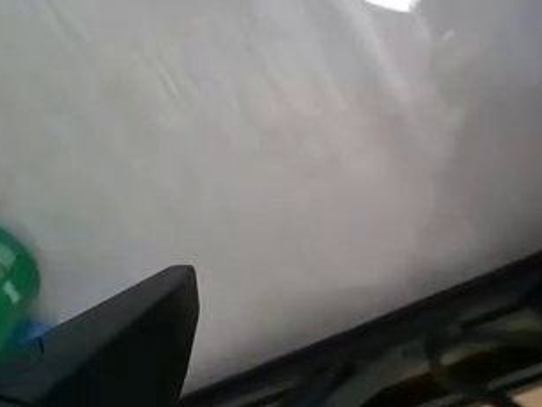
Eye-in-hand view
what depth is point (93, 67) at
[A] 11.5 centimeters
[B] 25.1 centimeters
B
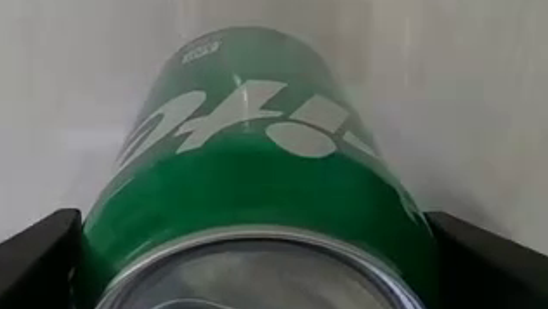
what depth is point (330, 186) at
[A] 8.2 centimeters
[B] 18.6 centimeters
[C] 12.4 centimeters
A
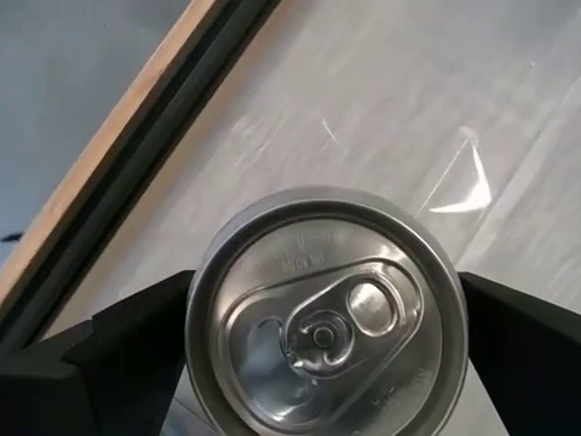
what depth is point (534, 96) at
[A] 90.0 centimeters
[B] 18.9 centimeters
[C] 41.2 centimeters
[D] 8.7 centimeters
B
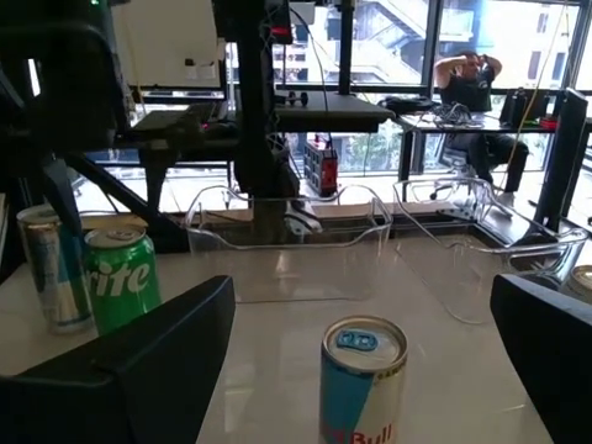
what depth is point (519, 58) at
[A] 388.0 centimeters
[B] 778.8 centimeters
A
